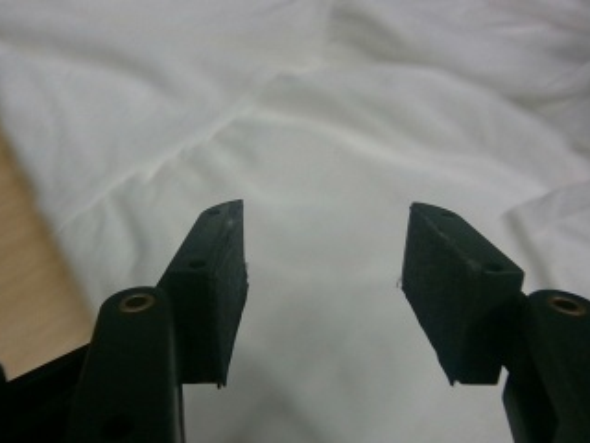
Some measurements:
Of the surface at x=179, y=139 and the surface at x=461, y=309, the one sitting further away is the surface at x=179, y=139.
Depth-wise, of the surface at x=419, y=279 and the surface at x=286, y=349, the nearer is the surface at x=419, y=279.
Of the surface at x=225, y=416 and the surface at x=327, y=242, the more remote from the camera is the surface at x=327, y=242.
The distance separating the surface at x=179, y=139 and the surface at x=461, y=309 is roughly 22 cm.
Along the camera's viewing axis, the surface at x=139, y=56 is 31 cm out.
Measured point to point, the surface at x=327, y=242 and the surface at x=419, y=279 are 12 cm apart.
